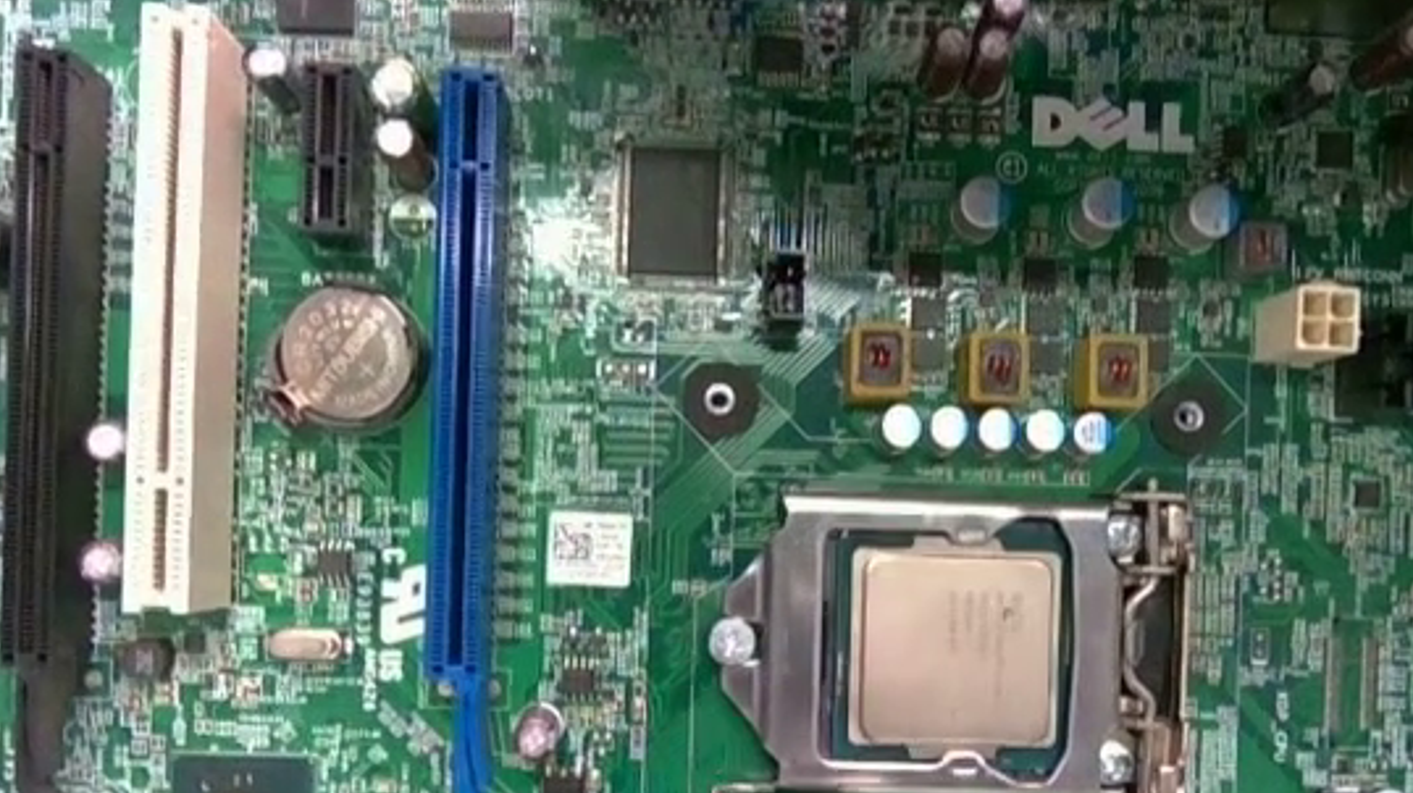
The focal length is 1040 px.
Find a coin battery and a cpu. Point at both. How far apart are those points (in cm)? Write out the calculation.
Coin battery: at (345, 355), depth ~ 15.6 cm
Cpu: at (957, 652), depth ~ 16.0 cm
Difference in the image plane ~ 10.3 cm
Depth difference = 16.0 - 15.6 = 0.4 cm
Distance = sqrt(difference in the image plane**2 + depth difference**2) = sqrt(10.3**2 + 0.4**2) = 10.3 cm
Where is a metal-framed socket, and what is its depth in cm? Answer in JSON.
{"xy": [781, 652], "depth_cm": 16.1}
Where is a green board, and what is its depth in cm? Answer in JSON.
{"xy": [594, 673], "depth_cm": 16.3}
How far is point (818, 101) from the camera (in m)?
0.165
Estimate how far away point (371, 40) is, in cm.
16.2
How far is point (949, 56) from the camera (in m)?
0.156
